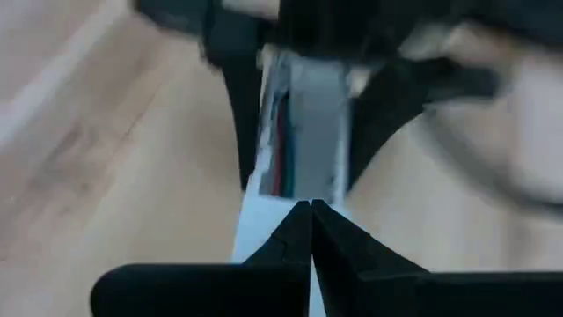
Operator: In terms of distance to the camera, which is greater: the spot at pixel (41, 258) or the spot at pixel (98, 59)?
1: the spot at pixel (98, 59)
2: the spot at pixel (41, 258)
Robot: 1: the spot at pixel (98, 59)
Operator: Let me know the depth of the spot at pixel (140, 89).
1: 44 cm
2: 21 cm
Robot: 2: 21 cm
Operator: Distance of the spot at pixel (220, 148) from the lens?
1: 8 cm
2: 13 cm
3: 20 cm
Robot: 3: 20 cm
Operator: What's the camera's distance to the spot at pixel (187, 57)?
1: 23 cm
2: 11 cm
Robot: 1: 23 cm
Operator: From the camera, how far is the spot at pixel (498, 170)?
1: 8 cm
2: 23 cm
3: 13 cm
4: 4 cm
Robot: 2: 23 cm
